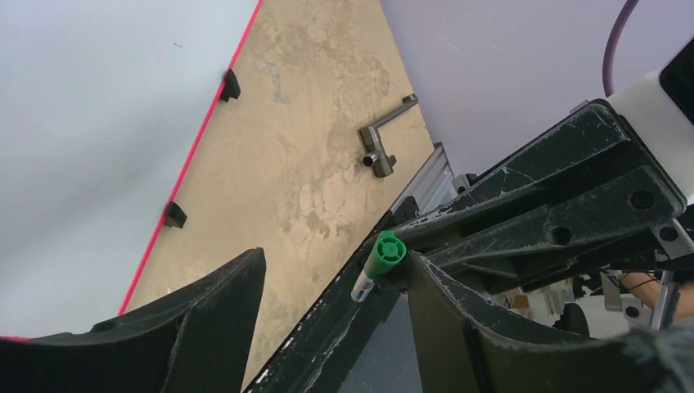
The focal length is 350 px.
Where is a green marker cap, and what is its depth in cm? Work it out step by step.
Position in the image: (386, 255)
Opposite edges: (372, 250), (398, 263)
Apparent size = √((398 - 372)² + (263 - 250)²) = 29 px
Real size ≈ 1.2 cm
Depth = focal length · real size / apparent size = 350 · 1.2 / 29 = 14.5 cm
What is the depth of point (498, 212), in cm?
16.2
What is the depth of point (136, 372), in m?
0.059
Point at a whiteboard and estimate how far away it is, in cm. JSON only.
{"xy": [114, 65], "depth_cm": 23.6}
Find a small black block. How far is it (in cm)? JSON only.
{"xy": [174, 214], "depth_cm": 30.8}
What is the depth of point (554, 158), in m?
0.158
